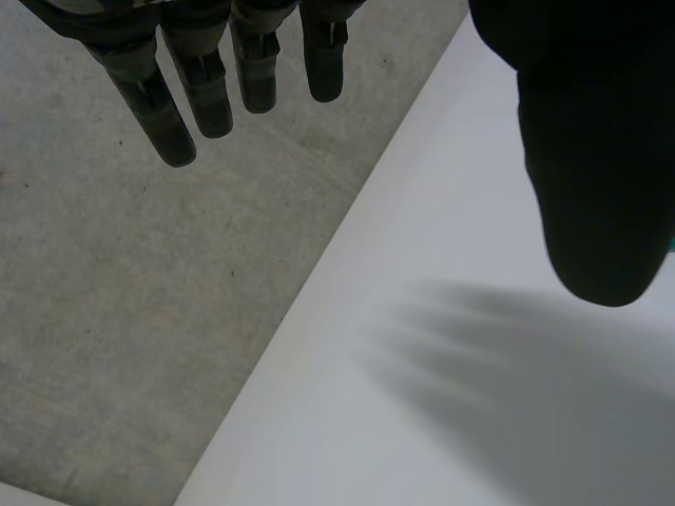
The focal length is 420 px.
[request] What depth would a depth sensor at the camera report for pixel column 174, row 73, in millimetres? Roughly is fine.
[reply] 564
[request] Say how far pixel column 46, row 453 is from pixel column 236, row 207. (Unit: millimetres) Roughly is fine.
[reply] 403
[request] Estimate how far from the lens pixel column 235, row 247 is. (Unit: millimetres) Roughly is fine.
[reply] 600
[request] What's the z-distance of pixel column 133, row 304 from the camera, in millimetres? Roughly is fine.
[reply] 555
